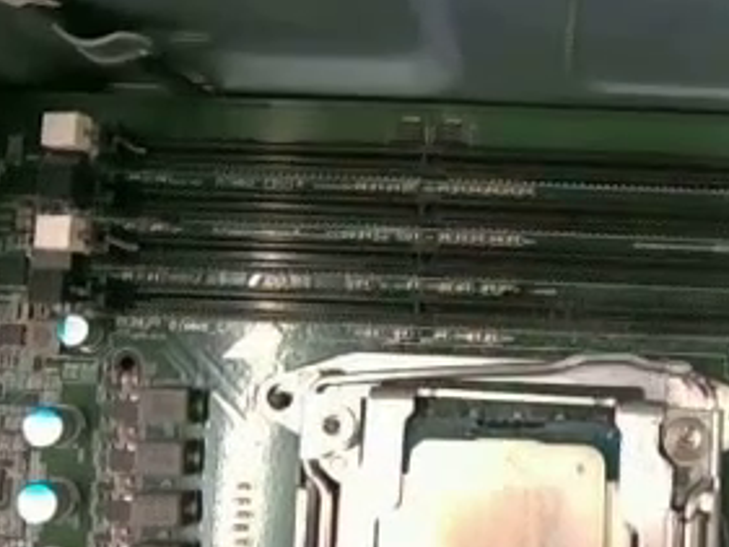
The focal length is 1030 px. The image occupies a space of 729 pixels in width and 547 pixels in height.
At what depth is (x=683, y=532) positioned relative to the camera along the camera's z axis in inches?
7.49

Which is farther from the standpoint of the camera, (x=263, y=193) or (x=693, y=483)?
(x=263, y=193)

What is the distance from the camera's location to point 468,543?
0.640 ft

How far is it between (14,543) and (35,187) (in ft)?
0.24

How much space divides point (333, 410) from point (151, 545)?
0.145ft

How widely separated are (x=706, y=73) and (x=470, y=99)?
49mm

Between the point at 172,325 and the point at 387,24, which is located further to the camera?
the point at 172,325

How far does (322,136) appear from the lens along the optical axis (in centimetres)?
22.0

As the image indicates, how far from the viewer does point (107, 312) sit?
0.22 m

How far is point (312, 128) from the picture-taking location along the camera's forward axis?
0.723ft

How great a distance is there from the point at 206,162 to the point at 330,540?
81 millimetres

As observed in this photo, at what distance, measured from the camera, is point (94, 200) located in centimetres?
21.5

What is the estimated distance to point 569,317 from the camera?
0.20 m

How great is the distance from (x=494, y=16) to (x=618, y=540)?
3.93 inches

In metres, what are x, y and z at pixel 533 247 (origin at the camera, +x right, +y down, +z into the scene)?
(0.034, -0.005, 0.208)

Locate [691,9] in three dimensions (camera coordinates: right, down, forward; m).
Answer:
(0.054, -0.044, 0.166)

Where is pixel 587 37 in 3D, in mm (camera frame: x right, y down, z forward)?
(40, -42, 183)

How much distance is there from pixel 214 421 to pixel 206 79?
0.233 ft

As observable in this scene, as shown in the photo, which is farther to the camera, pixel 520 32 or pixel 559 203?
pixel 559 203

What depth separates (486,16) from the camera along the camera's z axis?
0.18 m

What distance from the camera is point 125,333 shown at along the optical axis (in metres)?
0.22
